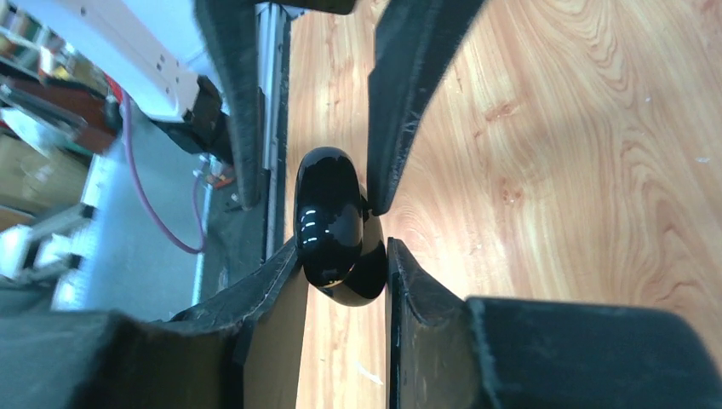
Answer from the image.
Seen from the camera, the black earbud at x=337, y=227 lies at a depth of 11 cm.
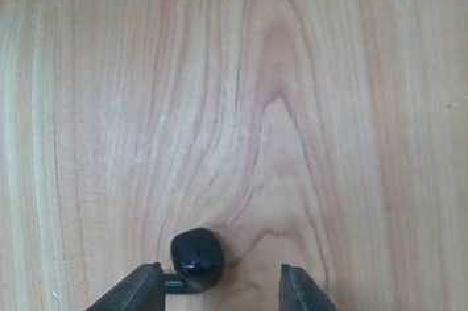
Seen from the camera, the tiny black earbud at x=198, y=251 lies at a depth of 16 cm.
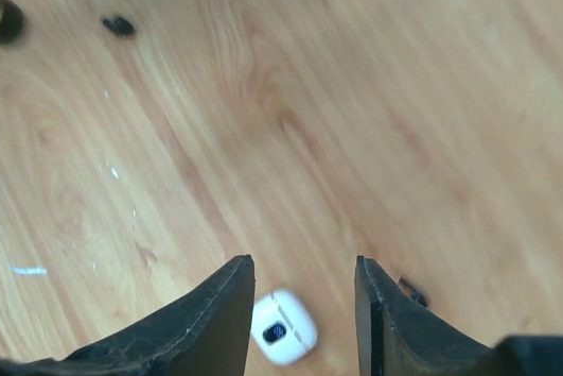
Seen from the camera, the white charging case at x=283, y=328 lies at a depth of 35 cm.
